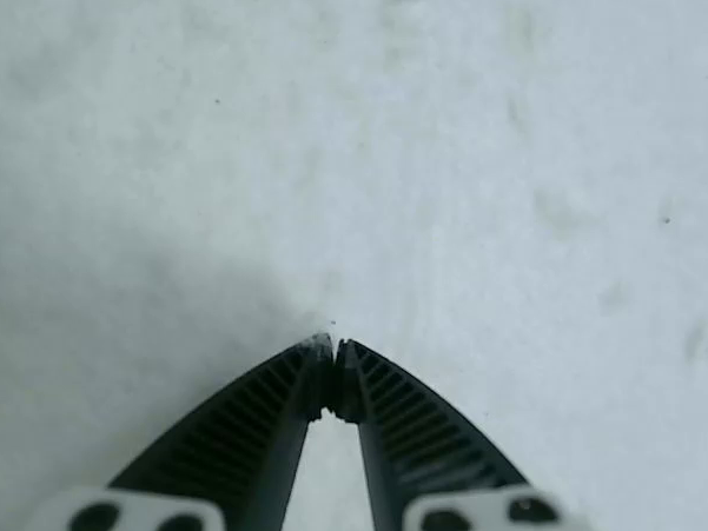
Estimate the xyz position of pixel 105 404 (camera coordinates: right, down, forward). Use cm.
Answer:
(-5.8, 3.2, 12.4)

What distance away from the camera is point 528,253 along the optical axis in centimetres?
16.0

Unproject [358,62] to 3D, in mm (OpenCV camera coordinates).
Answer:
(1, -55, 145)

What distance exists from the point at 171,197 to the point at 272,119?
32 millimetres

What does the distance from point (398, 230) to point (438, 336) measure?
0.107 feet

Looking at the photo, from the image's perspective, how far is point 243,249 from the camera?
0.438 feet

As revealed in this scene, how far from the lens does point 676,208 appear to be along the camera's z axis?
180 millimetres

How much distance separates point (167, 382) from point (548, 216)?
118 millimetres

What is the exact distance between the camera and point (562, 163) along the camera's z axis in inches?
6.50

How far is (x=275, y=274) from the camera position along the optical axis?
0.136 meters

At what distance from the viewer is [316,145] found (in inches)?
5.53

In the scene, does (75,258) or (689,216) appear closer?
(75,258)

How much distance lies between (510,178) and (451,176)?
2.0 centimetres

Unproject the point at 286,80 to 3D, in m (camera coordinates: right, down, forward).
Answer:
(-0.017, -0.048, 0.138)

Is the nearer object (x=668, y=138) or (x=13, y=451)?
(x=13, y=451)

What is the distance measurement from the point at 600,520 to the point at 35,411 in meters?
0.163

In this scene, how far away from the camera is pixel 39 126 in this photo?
0.121 metres

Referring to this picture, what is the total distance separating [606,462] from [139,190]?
159 mm

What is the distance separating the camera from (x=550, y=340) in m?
0.164

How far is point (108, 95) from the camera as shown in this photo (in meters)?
0.126
